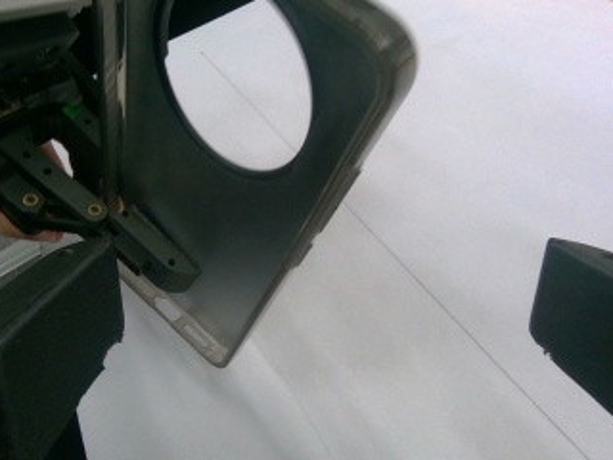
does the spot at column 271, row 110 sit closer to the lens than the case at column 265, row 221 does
nope
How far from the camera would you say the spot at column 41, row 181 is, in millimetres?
155
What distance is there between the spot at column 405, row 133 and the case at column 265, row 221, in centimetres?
21
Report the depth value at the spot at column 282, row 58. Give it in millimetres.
394
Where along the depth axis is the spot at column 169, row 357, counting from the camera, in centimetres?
24
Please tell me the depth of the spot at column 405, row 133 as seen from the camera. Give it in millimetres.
313
